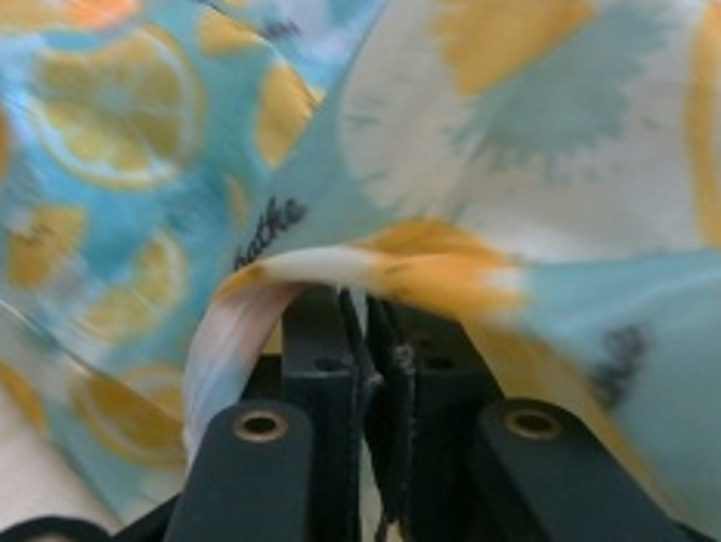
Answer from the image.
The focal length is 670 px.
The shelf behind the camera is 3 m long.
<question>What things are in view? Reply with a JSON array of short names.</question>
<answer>["fruit-print fabric", "black gripper jaws"]</answer>
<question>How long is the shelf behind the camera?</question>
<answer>3 m</answer>
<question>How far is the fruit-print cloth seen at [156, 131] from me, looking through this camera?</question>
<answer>7.8 in</answer>
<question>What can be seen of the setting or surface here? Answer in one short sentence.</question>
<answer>Only a plain pale area shows at the lower left, so the wider setting can't be made out.</answer>
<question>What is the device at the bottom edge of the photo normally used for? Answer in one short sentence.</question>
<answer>It is used to grasp and hold objects.</answer>
